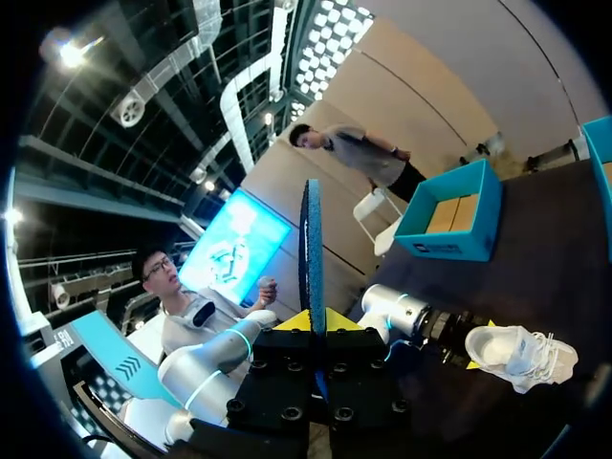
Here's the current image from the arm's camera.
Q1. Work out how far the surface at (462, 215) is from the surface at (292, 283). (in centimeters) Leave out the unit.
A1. 174.9

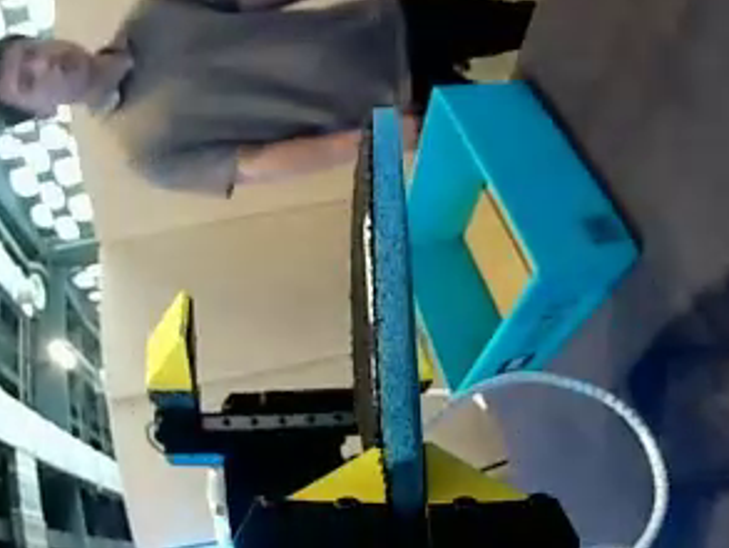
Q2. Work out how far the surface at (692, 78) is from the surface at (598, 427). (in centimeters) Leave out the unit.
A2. 47.8

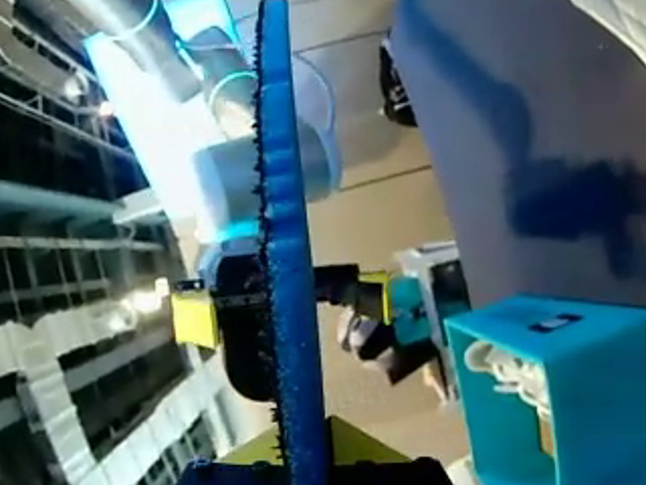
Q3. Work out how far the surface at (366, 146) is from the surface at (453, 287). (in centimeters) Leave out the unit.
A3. 90.3

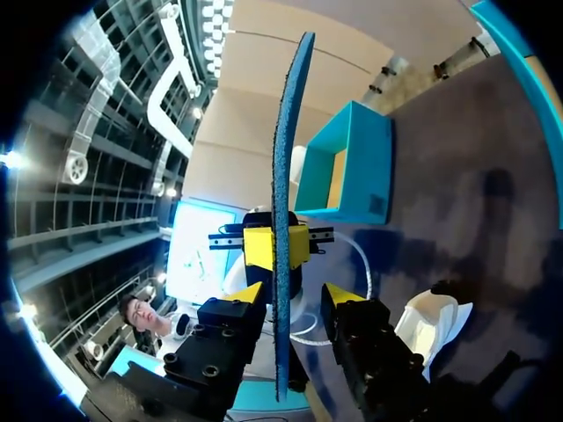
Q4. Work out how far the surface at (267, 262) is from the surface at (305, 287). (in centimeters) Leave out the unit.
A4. 76.4

